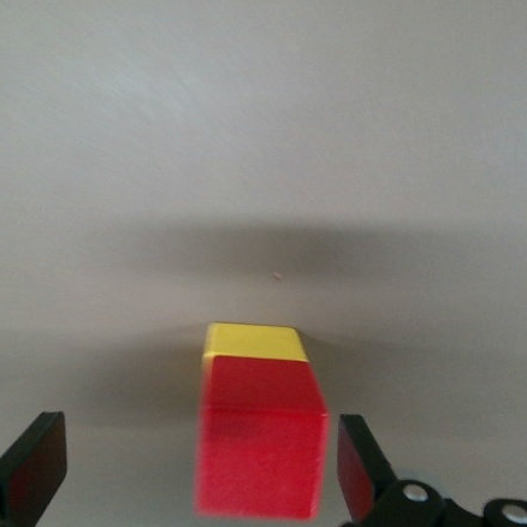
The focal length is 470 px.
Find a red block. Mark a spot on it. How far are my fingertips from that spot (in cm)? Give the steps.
Where the fingertips would meet: pixel (203, 424), depth: about 16.4 cm
Red block: pixel (261, 408), depth: about 18.1 cm
Forward = object depth - fingertip depth = 18.1 - 16.4 = 1.7 cm
Right of the fingertips: about 2.2 cm
Down from the fingertips: about 0.0 cm
Total distance = sqrt(forward^2 + right^2 + down^2) = sqrt(1.7^2 + 2.2^2 + 0.0^2) = 2.8 cm
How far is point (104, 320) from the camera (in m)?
0.277
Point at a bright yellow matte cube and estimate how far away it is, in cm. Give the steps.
Position in the image: (237, 339)
Opposite edges: (208, 340), (301, 343)
Span in pixels = sqrt((301 - 208)^2 + (343 - 340)^2) = 93 px
True span: about 5.0 cm
Depth = focal length * true span / span in pixels = 470 * 5.0 / 93 = 25.3 cm
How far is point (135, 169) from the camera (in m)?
0.260
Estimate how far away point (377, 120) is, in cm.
25.4
